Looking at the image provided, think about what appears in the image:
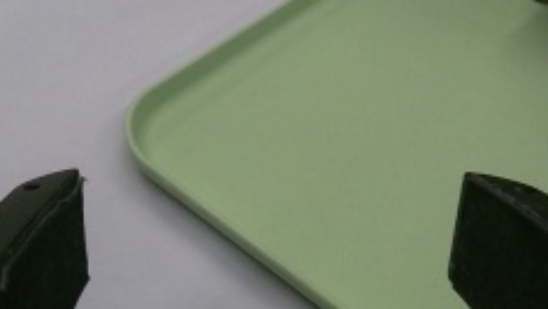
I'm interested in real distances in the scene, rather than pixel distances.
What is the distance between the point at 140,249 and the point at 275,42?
5.83 inches

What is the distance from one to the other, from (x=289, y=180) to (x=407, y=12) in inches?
6.46

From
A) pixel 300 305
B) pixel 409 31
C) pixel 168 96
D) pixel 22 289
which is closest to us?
pixel 22 289

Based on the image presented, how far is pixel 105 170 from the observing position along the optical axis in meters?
0.21

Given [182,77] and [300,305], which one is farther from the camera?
[182,77]

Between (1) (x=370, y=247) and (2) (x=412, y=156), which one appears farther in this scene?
(2) (x=412, y=156)

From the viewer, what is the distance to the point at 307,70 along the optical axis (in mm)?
274

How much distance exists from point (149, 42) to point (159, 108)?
2.35 inches

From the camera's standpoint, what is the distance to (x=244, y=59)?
27.1cm

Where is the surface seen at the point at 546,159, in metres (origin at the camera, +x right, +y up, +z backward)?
(0.129, -0.003, -0.257)

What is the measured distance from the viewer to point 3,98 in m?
0.23

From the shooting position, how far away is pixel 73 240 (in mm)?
90

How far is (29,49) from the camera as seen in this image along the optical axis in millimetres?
257

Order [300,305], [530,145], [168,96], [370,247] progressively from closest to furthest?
[300,305], [370,247], [168,96], [530,145]

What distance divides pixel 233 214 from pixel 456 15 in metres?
0.22

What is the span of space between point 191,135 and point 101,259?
0.237ft

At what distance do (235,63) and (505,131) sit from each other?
0.14 metres

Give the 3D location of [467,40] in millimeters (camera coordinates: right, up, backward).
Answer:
(113, 66, -317)

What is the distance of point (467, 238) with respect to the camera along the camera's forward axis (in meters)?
0.10

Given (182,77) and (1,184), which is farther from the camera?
(182,77)

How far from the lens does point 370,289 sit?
0.19 m

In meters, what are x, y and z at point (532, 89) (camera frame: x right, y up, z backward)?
(0.139, 0.035, -0.294)

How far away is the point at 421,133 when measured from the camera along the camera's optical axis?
0.835 ft
